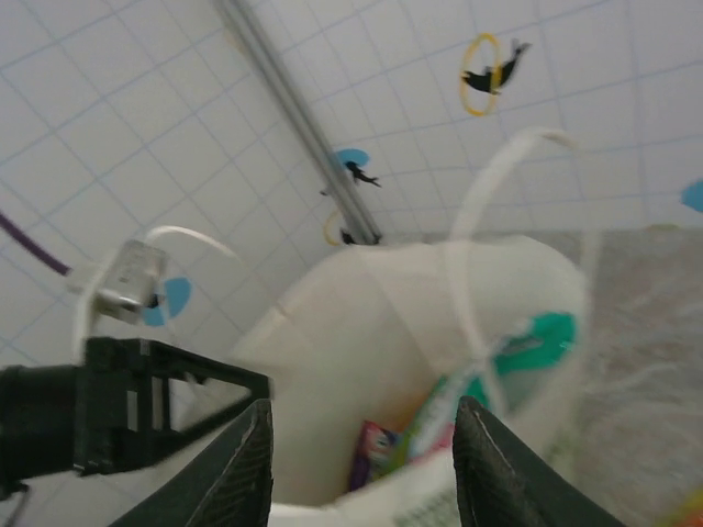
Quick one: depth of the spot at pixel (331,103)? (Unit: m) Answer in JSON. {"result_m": 0.713}
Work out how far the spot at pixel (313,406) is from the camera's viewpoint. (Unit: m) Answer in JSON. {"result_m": 0.314}
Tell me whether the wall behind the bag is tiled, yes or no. Yes, it is tiled.
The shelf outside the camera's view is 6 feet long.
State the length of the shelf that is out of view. The shelf is 6 feet long.
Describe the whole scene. An open white bag with handles sits on a grey surface, with colourful packages inside it. Behind it is a white tiled wall decorated with dark animal shapes, yellow rings and blue patches. Black gripper parts show at the bottom and left of the view.
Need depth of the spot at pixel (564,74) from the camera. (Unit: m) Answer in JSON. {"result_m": 0.489}
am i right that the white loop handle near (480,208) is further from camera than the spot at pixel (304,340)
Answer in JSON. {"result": true}
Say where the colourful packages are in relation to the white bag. The colourful packages are inside the white bag.
